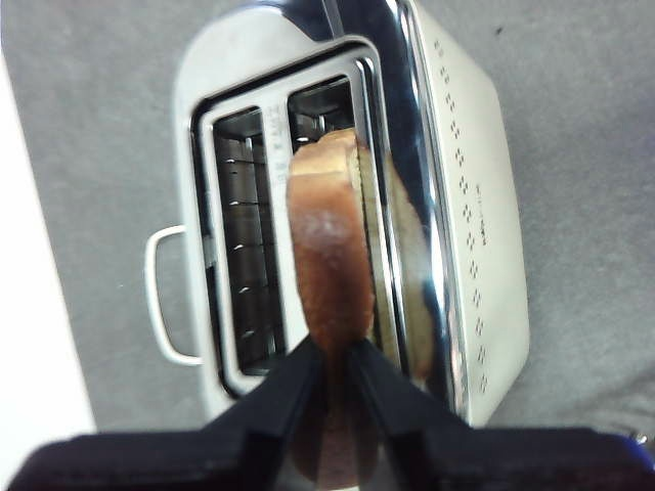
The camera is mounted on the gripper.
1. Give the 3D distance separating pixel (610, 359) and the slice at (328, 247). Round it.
That's roughly 30 centimetres.
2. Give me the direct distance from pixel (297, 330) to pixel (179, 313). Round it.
They're about 37 centimetres apart.
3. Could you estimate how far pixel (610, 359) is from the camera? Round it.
It's 32 centimetres away.
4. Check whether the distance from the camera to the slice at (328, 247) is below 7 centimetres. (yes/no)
No.
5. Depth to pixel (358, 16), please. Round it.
I'd estimate 21 centimetres.
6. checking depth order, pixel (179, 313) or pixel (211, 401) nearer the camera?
Pixel (211, 401) is closest.
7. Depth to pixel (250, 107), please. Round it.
Maybe 25 centimetres.
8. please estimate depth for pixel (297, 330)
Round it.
Roughly 23 centimetres.
